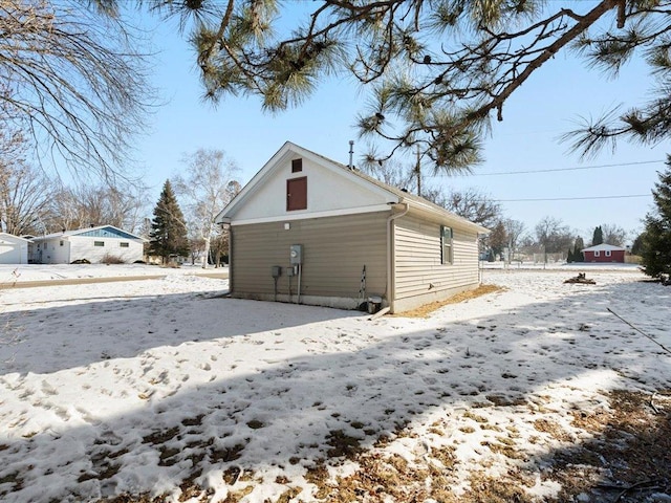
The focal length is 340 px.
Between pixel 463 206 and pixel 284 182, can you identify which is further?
pixel 463 206

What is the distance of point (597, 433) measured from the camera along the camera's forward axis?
2740 mm

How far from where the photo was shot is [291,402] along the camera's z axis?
127 inches

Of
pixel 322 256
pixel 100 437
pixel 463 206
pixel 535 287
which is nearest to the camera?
pixel 100 437

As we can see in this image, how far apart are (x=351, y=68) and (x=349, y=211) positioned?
4581mm

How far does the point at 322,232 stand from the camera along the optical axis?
29.7 ft

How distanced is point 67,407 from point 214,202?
24.6m

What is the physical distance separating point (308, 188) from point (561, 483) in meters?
8.17

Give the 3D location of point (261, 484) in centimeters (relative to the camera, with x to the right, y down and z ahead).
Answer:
(-46, 145, 213)

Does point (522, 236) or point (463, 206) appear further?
point (522, 236)

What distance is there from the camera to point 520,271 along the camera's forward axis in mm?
28359

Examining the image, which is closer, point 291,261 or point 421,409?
point 421,409

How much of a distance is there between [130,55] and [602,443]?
5.78 m

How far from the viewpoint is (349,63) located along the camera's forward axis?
403cm

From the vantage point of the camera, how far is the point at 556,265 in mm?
44844

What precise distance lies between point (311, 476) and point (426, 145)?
356 centimetres

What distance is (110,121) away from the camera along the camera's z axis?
4047 mm

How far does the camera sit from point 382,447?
2.53m

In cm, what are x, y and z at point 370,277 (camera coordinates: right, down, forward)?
(84, 61, 817)

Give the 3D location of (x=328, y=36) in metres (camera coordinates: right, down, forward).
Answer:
(-0.07, -2.32, 3.70)

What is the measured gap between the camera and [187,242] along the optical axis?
120ft

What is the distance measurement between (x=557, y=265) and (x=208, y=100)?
50.6 metres

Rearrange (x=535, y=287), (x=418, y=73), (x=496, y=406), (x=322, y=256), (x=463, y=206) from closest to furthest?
(x=496, y=406), (x=418, y=73), (x=322, y=256), (x=535, y=287), (x=463, y=206)
